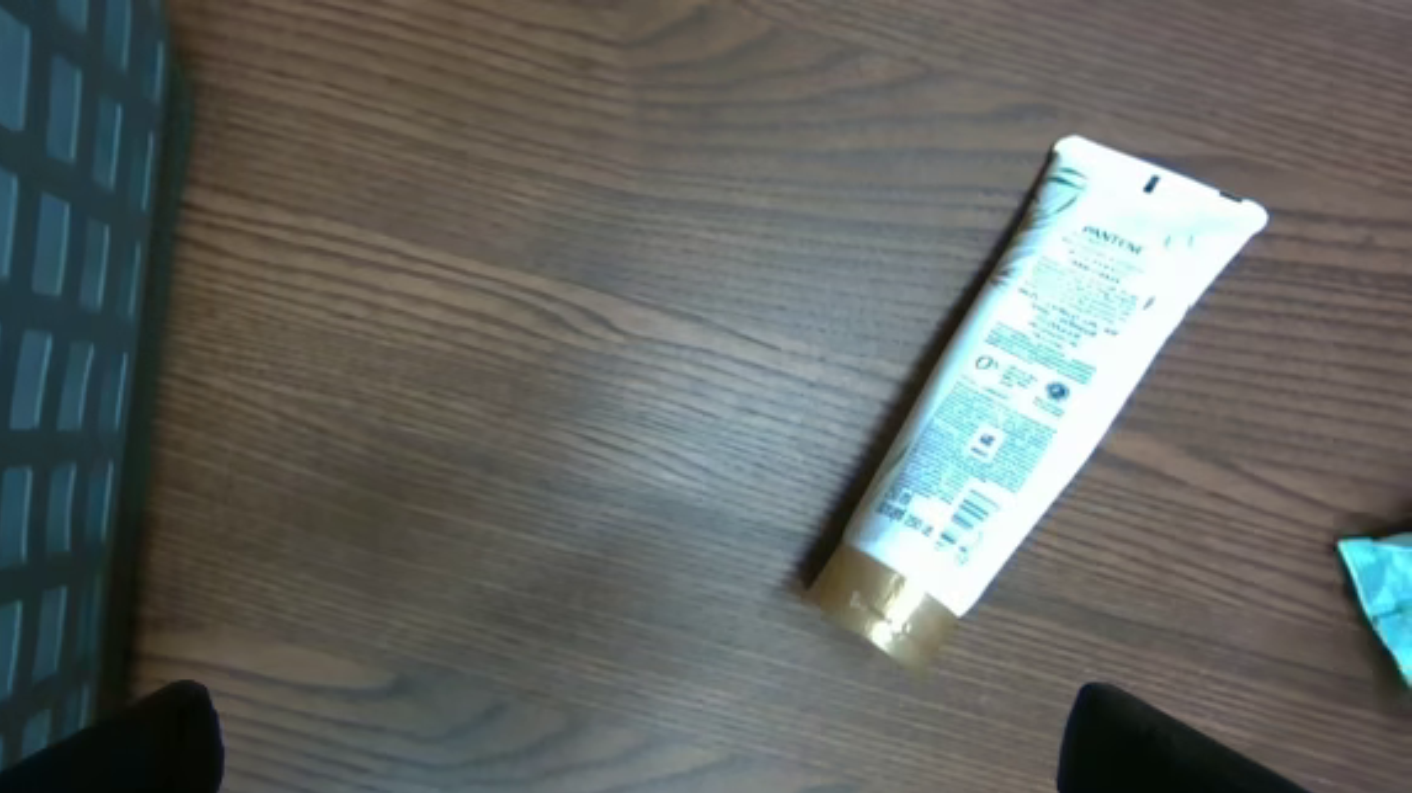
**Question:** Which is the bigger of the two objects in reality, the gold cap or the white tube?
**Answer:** the white tube

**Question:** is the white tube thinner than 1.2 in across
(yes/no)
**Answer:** no

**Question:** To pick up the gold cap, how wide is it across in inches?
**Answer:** about 1.0 in

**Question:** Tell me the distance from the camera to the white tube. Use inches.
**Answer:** about 11.4 in

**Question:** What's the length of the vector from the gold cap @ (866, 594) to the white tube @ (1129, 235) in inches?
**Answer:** about 6.4 in

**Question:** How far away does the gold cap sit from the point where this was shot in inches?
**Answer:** about 10.8 in

